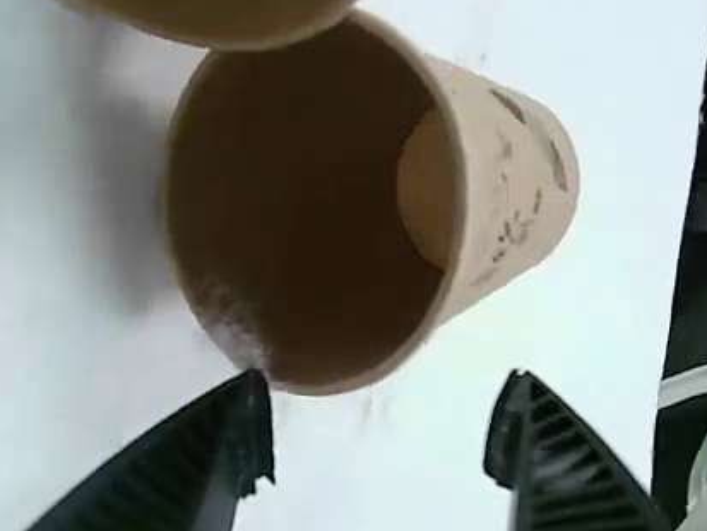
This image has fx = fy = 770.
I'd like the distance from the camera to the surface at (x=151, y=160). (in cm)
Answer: 17.1 centimeters
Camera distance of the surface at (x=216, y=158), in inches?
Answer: 6.6 inches
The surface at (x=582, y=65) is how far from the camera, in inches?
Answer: 12.3 inches
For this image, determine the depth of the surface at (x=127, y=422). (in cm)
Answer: 16.9 centimeters
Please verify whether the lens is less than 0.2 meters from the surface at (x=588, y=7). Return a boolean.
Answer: False
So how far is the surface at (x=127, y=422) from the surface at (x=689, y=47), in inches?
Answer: 13.4 inches
